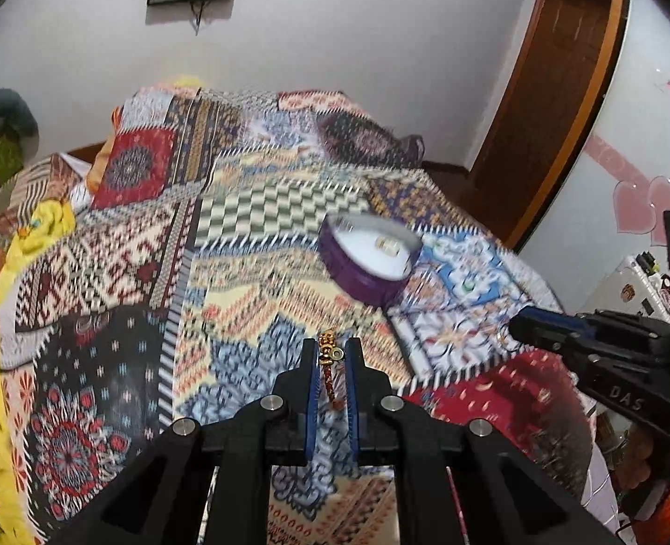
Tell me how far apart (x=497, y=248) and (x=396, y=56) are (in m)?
1.505

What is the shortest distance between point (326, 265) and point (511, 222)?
191.9 cm

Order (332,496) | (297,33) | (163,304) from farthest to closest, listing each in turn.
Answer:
(297,33) > (163,304) > (332,496)

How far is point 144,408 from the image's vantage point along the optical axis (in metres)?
0.135

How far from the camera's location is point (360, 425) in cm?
7.3

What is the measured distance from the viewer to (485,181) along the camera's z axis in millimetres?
1911

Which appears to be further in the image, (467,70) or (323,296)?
(467,70)

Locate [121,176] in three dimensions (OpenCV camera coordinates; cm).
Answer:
(-42.5, -19.4, 43.2)

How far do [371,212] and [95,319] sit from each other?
0.322m

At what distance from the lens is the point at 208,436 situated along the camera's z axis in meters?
0.064

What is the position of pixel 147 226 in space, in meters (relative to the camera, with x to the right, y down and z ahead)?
(-0.196, -0.049, 0.250)

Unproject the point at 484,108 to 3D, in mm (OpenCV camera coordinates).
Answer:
(1145, -1257, 1713)

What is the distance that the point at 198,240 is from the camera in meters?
0.260

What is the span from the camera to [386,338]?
0.709ft

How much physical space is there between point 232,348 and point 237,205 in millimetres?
170

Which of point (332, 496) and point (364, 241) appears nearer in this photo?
point (332, 496)

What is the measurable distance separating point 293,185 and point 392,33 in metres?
1.498

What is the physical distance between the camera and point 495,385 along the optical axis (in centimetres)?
18.4

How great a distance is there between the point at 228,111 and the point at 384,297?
620 mm

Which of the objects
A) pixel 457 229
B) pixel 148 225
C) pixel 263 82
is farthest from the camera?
pixel 263 82

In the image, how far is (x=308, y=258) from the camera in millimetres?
265

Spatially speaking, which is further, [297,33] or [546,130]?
[546,130]

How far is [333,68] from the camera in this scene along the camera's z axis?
1249mm
